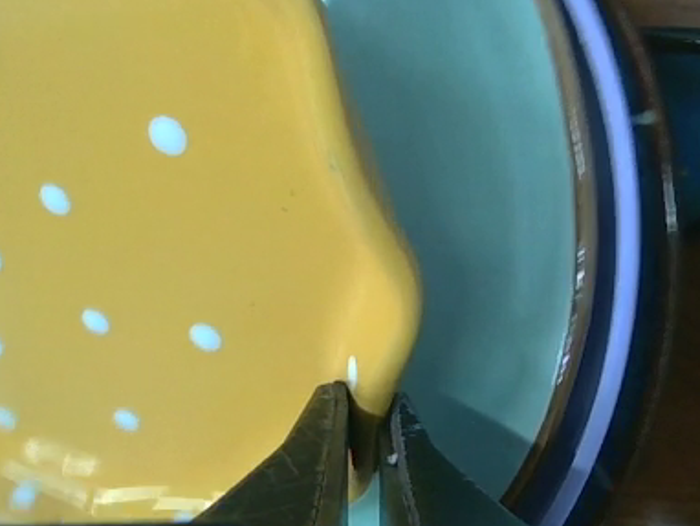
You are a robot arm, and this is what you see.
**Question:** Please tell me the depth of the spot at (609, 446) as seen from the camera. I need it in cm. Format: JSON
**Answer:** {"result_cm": 12.7}

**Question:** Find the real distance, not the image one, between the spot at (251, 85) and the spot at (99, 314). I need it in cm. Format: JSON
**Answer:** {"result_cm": 7.1}

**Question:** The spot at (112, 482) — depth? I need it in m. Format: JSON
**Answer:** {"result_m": 0.189}

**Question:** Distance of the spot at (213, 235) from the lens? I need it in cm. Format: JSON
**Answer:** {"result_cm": 15.1}

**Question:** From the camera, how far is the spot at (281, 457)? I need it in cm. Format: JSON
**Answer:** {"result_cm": 10.1}

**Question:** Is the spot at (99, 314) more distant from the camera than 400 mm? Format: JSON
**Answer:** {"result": false}

